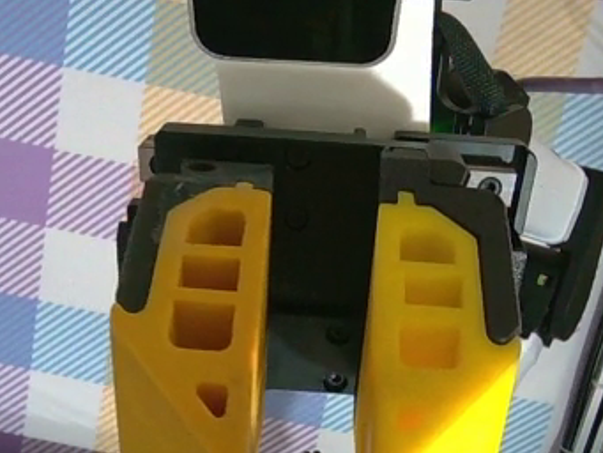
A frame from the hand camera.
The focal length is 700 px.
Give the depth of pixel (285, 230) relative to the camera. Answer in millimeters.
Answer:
168
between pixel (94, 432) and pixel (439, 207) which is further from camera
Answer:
pixel (94, 432)
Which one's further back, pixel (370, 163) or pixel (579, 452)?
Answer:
pixel (579, 452)
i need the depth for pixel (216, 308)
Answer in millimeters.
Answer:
120
